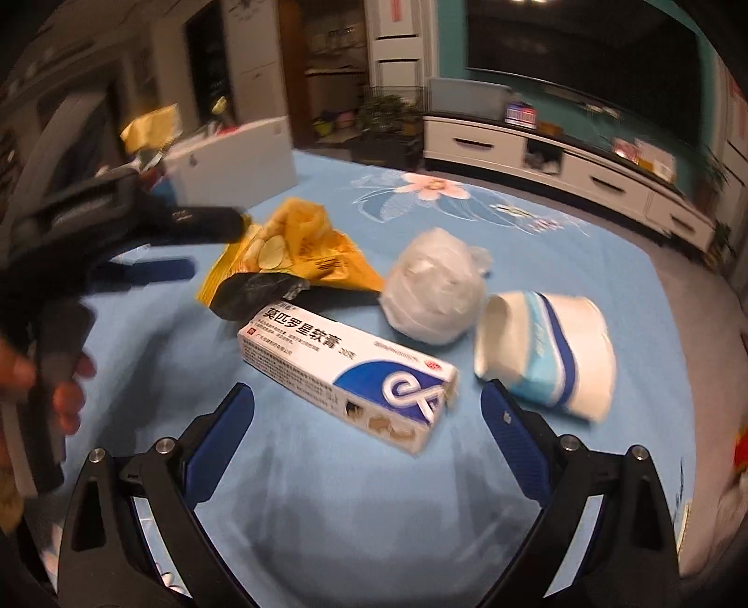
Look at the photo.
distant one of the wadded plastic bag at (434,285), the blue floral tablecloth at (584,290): the blue floral tablecloth
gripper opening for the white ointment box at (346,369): 5 centimetres
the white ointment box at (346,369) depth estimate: 15 centimetres
